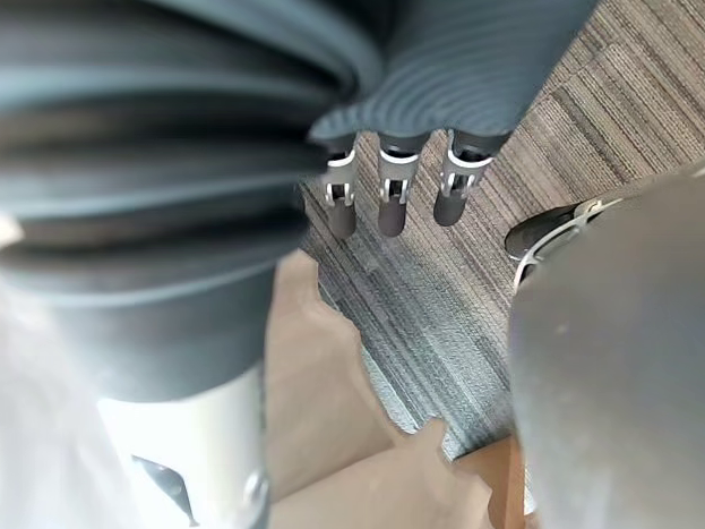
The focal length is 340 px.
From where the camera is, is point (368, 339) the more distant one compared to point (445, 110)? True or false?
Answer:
true
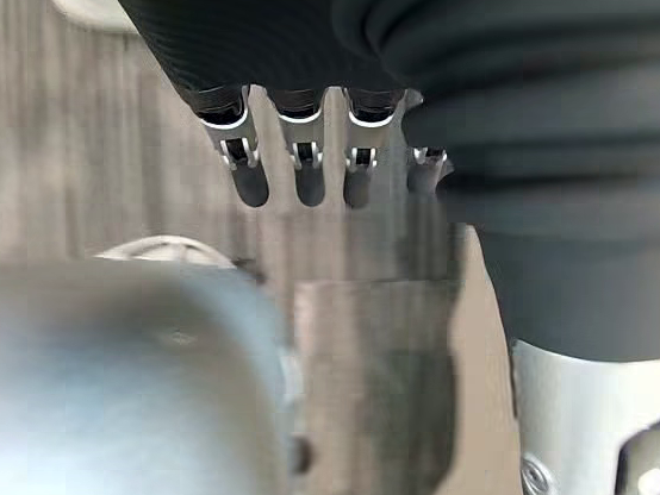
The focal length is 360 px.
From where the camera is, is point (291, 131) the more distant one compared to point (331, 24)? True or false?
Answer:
true
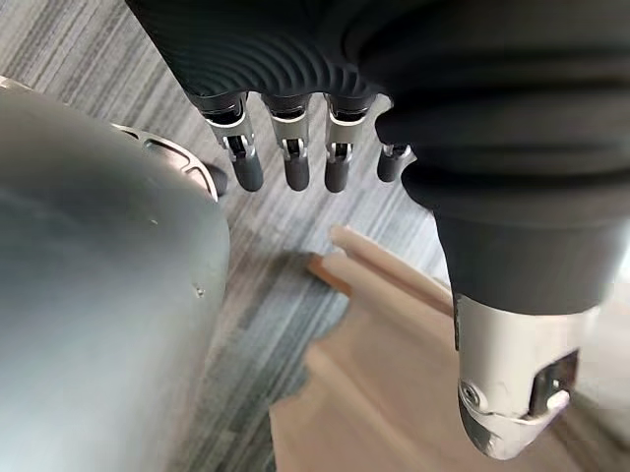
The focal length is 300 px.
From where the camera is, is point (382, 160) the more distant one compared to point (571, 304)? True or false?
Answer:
true
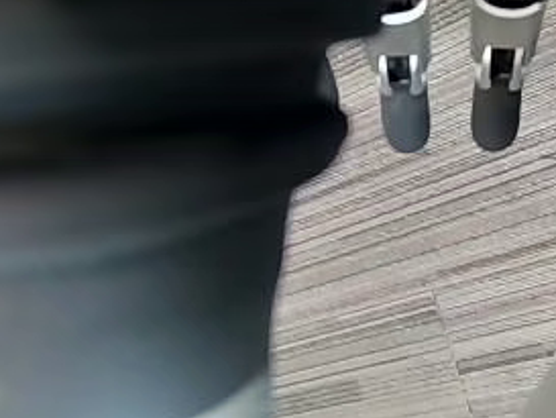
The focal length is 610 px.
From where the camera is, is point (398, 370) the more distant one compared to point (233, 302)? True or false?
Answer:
true
